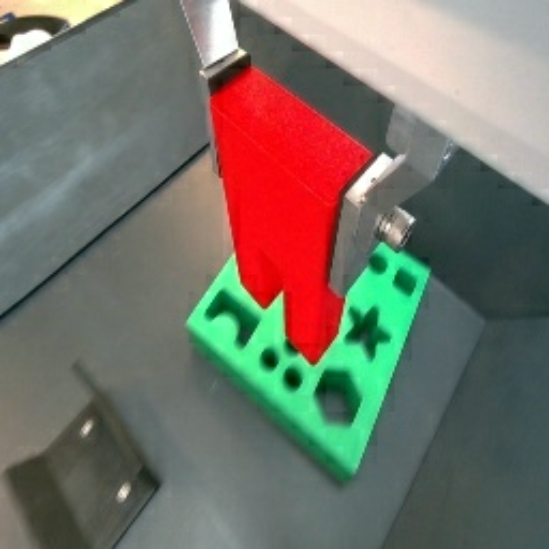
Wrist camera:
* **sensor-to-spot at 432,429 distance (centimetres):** 40.6
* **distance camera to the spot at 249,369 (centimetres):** 38.2
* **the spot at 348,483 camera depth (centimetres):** 37.9
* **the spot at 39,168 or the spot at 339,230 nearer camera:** spot at 339,230
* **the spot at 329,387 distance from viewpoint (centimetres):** 41.8
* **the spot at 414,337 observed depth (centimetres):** 45.8
